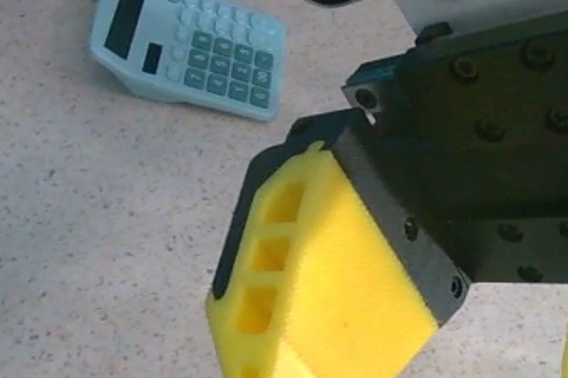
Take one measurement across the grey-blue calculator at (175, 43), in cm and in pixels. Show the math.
Actual size ≈ 14.8 cm
Edge pixels: (95, 10), (282, 88)
Apparent size = √((282 - 95)² + (88 - 10)²) = 203 px
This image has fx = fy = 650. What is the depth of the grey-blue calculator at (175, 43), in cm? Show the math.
Depth = focal length × actual size / apparent size = 650 × 14.8 / 203 = 47.4 cm
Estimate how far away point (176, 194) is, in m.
0.46
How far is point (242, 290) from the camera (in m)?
0.13
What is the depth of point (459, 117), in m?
0.14
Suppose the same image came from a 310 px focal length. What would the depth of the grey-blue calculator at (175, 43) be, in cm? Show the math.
Depth = focal length × actual size / apparent size = 310 × 14.8 / 203 = 22.6 cm
